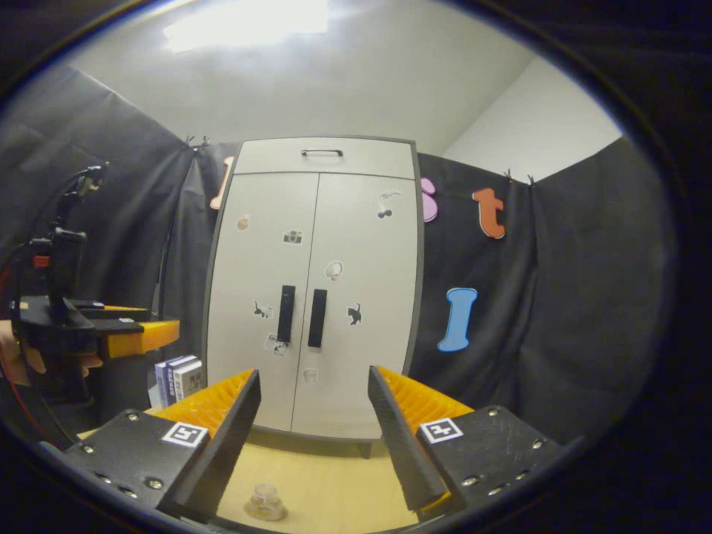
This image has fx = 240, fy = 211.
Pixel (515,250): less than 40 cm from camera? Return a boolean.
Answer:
false
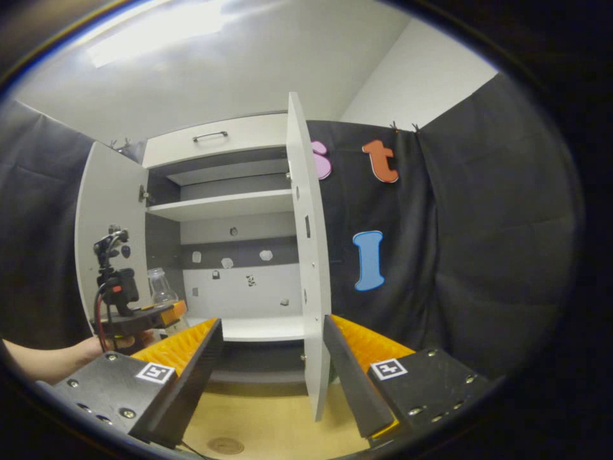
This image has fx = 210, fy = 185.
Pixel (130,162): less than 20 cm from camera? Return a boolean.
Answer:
false
